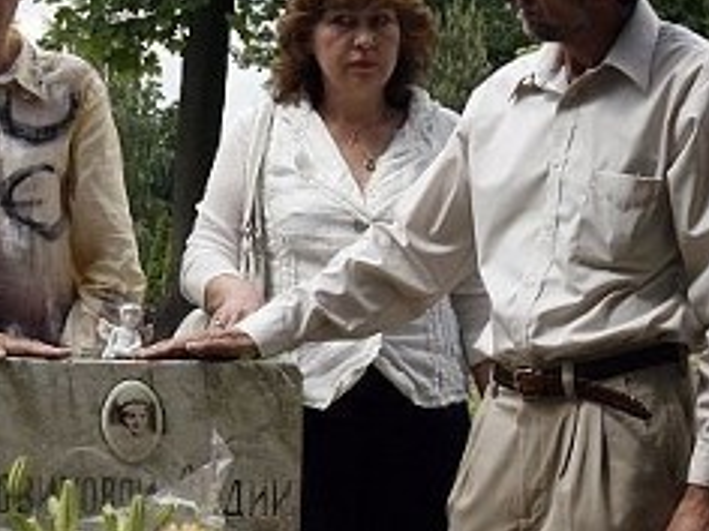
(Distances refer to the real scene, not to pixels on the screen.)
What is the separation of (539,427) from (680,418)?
239 mm

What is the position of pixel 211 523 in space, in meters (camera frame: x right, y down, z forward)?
(-0.15, 0.28, 2.04)

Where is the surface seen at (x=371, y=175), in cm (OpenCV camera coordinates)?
(3, -19, 399)

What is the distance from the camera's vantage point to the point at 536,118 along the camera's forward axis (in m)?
3.44

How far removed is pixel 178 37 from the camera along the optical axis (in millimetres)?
11424

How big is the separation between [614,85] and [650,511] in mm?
735

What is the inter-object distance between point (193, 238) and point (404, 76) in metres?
0.57

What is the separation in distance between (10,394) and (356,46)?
1.33 m

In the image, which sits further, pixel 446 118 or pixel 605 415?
pixel 446 118

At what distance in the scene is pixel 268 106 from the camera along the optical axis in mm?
4143

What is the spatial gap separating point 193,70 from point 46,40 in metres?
1.04

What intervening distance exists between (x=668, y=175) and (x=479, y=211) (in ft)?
1.27

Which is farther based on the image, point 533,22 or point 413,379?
point 413,379

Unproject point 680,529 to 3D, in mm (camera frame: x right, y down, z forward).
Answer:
(536, 438, 3229)

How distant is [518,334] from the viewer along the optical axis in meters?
3.42

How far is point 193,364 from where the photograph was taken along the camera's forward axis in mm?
2903

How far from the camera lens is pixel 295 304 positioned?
11.3 ft

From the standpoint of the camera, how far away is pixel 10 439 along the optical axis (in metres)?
2.90

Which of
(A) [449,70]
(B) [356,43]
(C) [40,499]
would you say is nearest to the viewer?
(C) [40,499]

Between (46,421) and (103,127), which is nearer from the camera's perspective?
(46,421)

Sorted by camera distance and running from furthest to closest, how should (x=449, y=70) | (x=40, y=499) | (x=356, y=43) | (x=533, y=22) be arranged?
(x=449, y=70), (x=356, y=43), (x=533, y=22), (x=40, y=499)

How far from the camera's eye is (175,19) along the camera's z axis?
36.1 feet

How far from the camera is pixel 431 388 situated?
3956 mm
